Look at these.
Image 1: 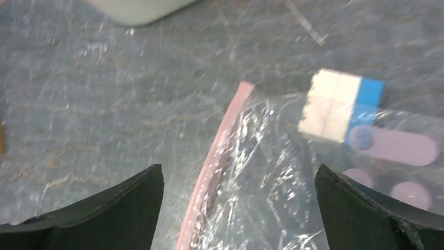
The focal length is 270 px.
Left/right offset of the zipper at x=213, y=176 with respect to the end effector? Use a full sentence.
The side-to-side move that centers the gripper on the zipper at x=213, y=176 is 3.0 centimetres left.
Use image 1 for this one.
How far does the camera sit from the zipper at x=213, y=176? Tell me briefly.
The zipper at x=213, y=176 is at a depth of 29.1 centimetres.
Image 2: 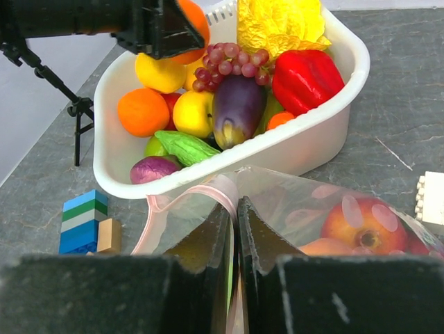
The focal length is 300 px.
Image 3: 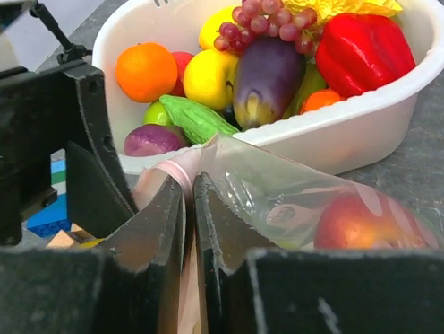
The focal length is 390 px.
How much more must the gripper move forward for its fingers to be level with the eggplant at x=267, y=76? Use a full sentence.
The forward distance from the fingertips along the approach axis to the eggplant at x=267, y=76 is 20.3 centimetres.
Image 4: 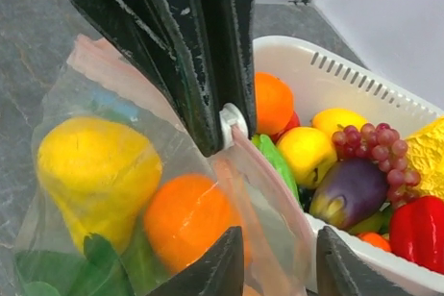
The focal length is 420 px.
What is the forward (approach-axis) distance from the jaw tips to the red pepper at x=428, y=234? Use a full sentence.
Along the tool axis, the red pepper at x=428, y=234 sits beyond the tool tip by 14.4 centimetres.
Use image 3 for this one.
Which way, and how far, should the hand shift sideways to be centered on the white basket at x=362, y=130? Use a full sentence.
Taken left-right from the claw, the white basket at x=362, y=130 is located 14.9 centimetres right.
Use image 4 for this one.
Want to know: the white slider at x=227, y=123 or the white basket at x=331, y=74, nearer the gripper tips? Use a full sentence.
Between the white basket at x=331, y=74 and the white slider at x=227, y=123, the end-of-arm tool is nearest to the white slider.
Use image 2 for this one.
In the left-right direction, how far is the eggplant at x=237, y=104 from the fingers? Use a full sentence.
I need to move sideways to line up with the eggplant at x=237, y=104, and the move is 0.1 centimetres right.
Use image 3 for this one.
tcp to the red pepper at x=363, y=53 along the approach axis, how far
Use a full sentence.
Only counting the approach direction, the red pepper at x=363, y=53 is forward of the fingertip plane by 17.9 centimetres.
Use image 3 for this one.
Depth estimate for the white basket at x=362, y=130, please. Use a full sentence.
The camera sees the white basket at x=362, y=130 at a depth of 33.6 centimetres.
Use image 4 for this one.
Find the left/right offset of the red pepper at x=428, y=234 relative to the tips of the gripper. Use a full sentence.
The TCP must translate sideways to align with the red pepper at x=428, y=234, by 14.5 centimetres right.
